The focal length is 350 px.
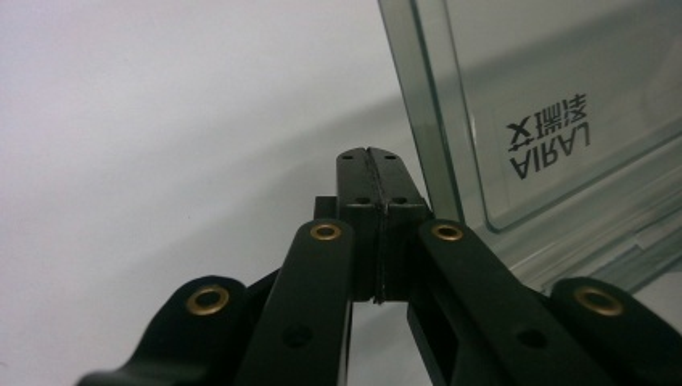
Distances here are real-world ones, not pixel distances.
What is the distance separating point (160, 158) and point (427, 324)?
0.102 meters

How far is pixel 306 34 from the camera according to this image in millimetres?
146

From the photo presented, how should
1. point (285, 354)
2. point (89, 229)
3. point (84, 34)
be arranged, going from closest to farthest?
point (285, 354)
point (89, 229)
point (84, 34)

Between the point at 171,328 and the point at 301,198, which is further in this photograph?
the point at 301,198

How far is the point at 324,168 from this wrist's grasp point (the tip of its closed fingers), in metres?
0.025

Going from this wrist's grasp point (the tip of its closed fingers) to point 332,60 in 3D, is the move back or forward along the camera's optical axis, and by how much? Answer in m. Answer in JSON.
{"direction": "forward", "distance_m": 0.032}

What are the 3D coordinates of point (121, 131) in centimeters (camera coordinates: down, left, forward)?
(-2.2, 7.8, 12.3)

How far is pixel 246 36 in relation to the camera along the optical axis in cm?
14.2

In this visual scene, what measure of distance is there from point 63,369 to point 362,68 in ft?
0.465

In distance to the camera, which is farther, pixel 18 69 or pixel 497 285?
pixel 18 69

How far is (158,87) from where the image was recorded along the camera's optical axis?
0.428 ft

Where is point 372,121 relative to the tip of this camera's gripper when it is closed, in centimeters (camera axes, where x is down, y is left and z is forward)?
(-2.9, -0.2, 2.0)

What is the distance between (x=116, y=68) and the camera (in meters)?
0.131

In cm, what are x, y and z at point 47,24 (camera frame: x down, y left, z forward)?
(-6.5, 11.3, 13.3)

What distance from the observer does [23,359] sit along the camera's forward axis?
0.098 metres

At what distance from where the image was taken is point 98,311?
104 mm

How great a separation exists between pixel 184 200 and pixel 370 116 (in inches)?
2.89

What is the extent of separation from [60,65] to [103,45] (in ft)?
0.054

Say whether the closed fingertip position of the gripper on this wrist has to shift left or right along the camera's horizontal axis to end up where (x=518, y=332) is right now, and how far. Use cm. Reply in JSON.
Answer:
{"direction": "right", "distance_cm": 1.7}

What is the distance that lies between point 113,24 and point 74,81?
28 millimetres

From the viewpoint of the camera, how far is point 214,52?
0.138 m

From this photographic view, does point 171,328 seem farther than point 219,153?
No

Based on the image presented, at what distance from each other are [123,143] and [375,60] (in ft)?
0.334

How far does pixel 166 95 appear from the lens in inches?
5.11

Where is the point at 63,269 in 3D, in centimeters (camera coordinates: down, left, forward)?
(2.3, 8.6, 10.7)

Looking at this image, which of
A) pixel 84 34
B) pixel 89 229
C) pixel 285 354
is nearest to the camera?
pixel 285 354

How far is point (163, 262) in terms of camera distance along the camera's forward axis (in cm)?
11.1
